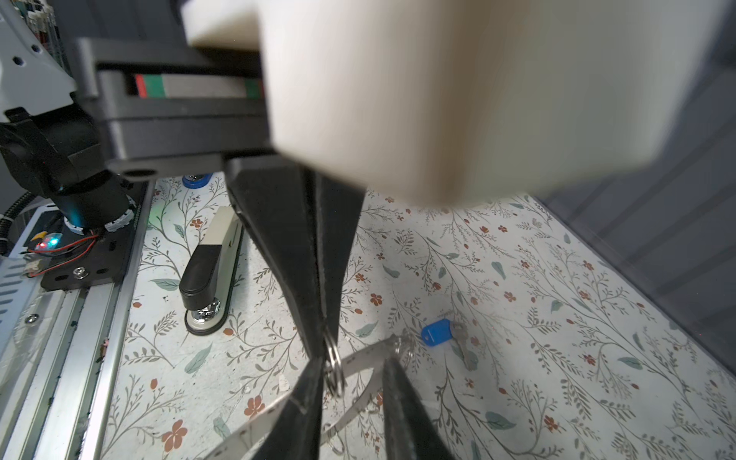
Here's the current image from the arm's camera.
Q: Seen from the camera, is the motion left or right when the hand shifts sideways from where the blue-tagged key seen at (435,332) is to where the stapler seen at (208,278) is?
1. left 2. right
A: 1
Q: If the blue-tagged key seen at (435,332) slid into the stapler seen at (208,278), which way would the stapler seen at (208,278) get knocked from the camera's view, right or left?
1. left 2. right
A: 1
